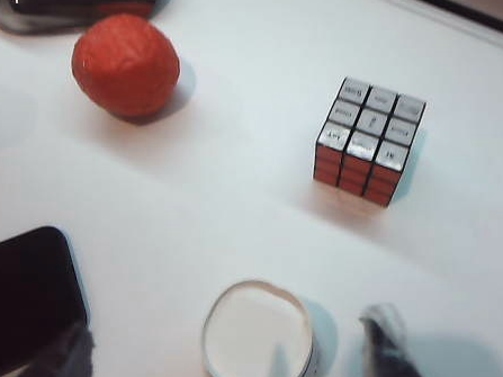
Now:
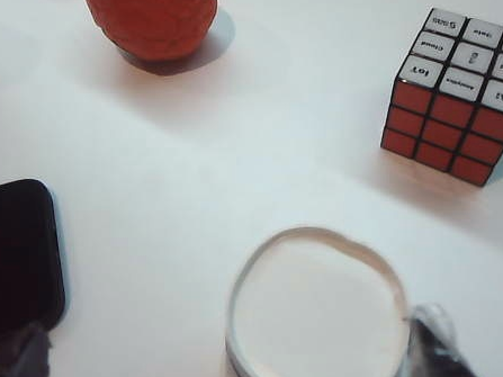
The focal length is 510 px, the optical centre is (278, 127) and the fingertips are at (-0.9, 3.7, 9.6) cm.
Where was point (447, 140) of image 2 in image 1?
[358, 179]
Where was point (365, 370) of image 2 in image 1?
[285, 369]
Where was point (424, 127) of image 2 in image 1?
[341, 172]
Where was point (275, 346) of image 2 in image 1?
[231, 360]
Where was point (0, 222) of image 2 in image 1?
[33, 263]
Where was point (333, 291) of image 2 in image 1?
[266, 321]
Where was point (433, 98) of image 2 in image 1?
[343, 157]
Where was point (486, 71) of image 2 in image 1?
[381, 133]
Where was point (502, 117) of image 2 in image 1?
[390, 171]
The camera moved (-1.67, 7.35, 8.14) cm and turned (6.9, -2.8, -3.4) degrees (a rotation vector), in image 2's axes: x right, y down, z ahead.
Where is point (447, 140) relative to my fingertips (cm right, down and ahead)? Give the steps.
Match in image 1: (358, 179)
Lens distortion: small
Without the rotation = (358, 179) rotated by (-6.9, 2.8, 3.4) degrees = (380, 248)
Shift in y = 248 - 140 = 108 px
Pixels from centre = 248 - 127 = 121 px
Depth = (focal length × move down - pixels from centre × move ahead) / shift = (510 × 7.35 - 121 × 8.14) / 108 = (3748.5 - 984.94) / 108 = 2763.56 / 108 = 25.6 cm
Right of the camera = (x - centre x) × depth / focal length = (447 - 278) × 25.6 / 510 = 8.5 cm
Down from the camera = (y - centre y) × depth / focal length = (140 - 127) × 25.6 / 510 = 0.7 cm
From the fingertips = (right, down, depth) - fingertips = (8.5, 0.7, 25.6) - (-0.9, 3.7, 9.6) = (9.4, -3.0, 16.0) cm
Would the fingertips close on that exact spot? no
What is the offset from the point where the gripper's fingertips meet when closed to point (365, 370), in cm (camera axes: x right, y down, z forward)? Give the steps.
Match in image 1: (285, 369)
Lens distortion: small
Without the rotation = (285, 369) rotated by (-6.9, 2.8, 3.4) degrees = (294, 450)
Shift in y = 450 - 370 = 80 px
Pixels from centre = 450 - 127 = 323 px
Depth = (focal length × move down - pixels from centre × move ahead) / shift = (510 × 7.35 - 323 × 8.14) / 80 = (3748.5 - 2629.22) / 80 = 1119.28 / 80 = 14.0 cm
Right of the camera = (x - centre x) × depth / focal length = (365 - 278) × 14.0 / 510 = 2.4 cm
Down from the camera = (y - centre y) × depth / focal length = (370 - 127) × 14.0 / 510 = 6.7 cm
From the fingertips = (right, down, depth) - fingertips = (2.4, 6.7, 14.0) - (-0.9, 3.7, 9.6) = (3.3, 3.0, 4.4) cm
Would the fingertips close on that exact spot? no
